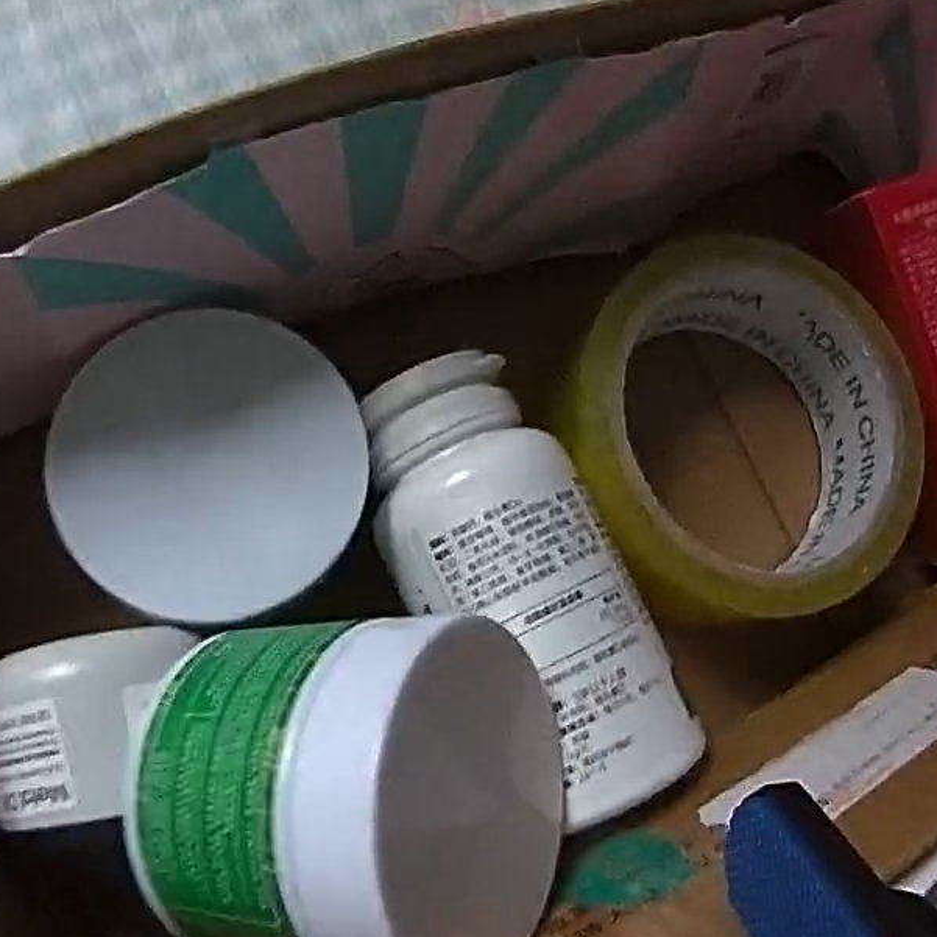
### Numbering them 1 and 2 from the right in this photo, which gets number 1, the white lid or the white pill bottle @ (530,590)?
the white pill bottle

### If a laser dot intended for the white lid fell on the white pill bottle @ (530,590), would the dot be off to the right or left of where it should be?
right

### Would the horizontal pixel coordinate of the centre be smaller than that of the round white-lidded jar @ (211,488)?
no

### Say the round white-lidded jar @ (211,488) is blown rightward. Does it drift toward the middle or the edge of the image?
the middle

